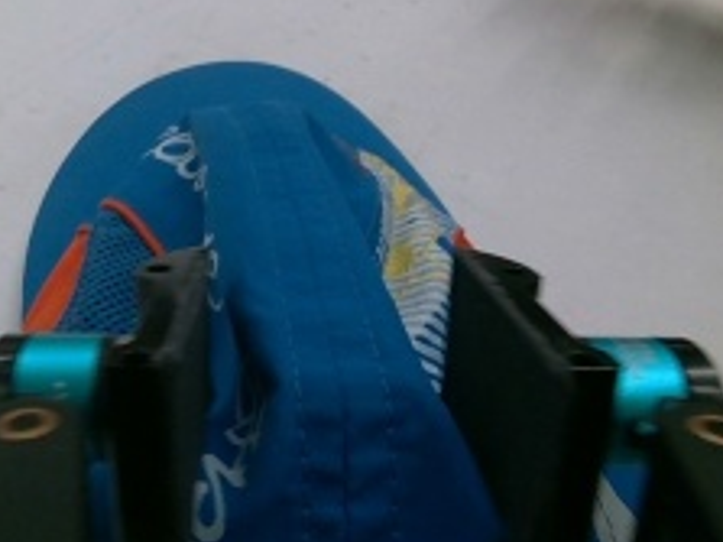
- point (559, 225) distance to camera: 29.0 cm
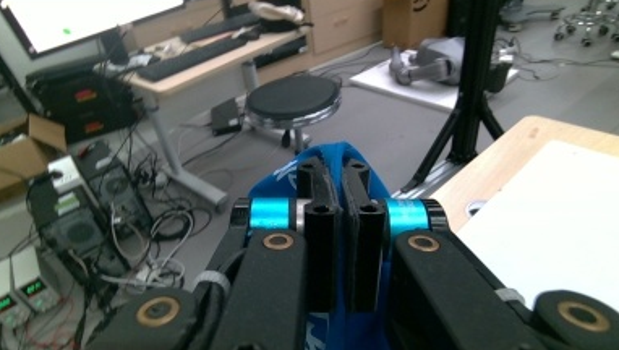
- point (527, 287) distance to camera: 43.3 cm
